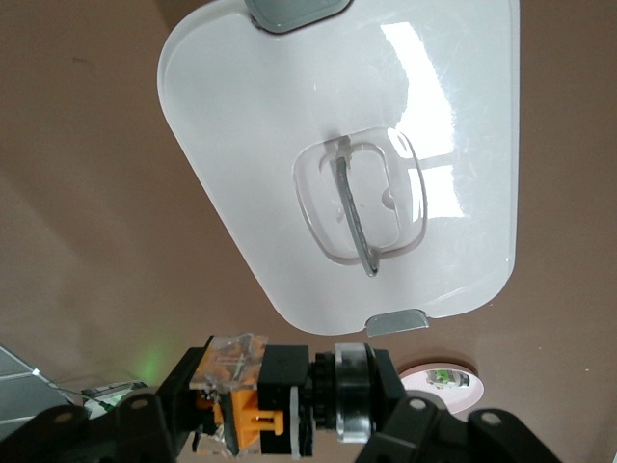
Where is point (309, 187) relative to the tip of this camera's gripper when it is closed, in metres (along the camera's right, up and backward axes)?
(0.009, 0.100, -0.131)

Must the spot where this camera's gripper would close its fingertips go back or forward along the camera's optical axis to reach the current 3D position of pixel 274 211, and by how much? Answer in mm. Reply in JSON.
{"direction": "forward", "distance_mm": 146}

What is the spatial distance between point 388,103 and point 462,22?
0.200 feet

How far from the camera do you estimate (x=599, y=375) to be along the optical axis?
716 millimetres

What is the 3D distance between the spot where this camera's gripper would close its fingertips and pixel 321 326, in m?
0.245

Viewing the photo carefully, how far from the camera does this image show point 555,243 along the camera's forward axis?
0.516m

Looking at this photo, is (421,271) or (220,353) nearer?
(220,353)

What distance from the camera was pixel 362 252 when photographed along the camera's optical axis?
292 millimetres

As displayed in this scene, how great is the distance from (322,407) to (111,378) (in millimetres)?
816

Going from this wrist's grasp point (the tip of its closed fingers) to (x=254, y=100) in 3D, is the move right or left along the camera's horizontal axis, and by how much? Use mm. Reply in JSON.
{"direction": "left", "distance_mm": 28}

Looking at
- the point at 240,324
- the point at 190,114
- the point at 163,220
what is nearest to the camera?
the point at 190,114

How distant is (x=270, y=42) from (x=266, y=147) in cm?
7.1

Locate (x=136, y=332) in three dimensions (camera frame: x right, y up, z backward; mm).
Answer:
(-319, -176, -676)

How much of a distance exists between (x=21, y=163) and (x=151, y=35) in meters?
0.250

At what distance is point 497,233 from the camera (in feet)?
1.033

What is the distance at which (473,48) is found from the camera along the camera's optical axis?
0.739ft

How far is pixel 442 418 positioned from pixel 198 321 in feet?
1.955

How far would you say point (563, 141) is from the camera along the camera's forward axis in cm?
42.2

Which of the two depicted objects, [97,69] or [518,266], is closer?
[97,69]

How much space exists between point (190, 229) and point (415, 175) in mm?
344

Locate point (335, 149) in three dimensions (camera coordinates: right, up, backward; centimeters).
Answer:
(1.7, 6.3, -27.3)

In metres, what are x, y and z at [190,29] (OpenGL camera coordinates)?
(-0.073, 0.125, -0.224)

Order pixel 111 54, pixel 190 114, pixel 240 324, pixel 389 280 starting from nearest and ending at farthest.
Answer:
pixel 190 114, pixel 389 280, pixel 111 54, pixel 240 324

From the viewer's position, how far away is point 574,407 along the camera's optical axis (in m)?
0.796

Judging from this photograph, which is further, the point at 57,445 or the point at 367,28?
the point at 367,28

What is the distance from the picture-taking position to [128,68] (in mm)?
388

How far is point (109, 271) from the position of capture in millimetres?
580
